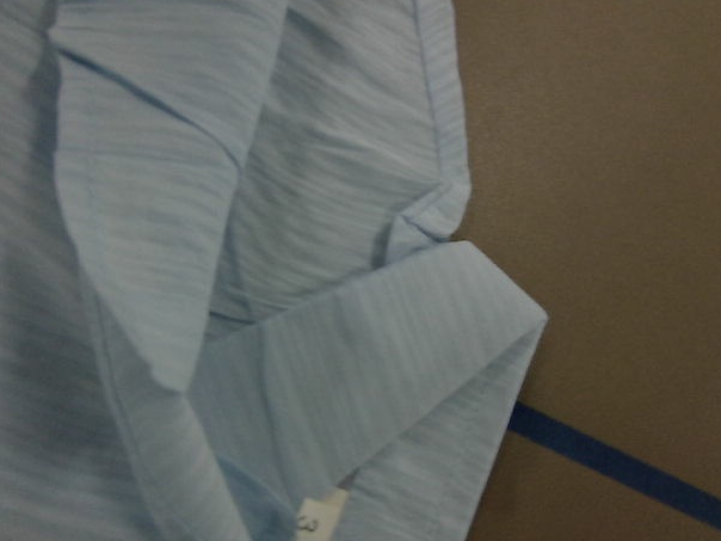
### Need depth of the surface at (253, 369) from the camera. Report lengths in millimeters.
Looks like 160 millimeters.

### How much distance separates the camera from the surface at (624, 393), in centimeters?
The surface at (624, 393) sits about 19.2 centimeters away.

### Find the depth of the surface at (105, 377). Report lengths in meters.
About 0.143 meters.

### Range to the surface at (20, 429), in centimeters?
14.2 centimeters from the camera.

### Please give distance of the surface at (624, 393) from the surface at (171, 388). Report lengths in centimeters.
roughly 15.0 centimeters

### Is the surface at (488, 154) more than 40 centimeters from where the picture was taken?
No.

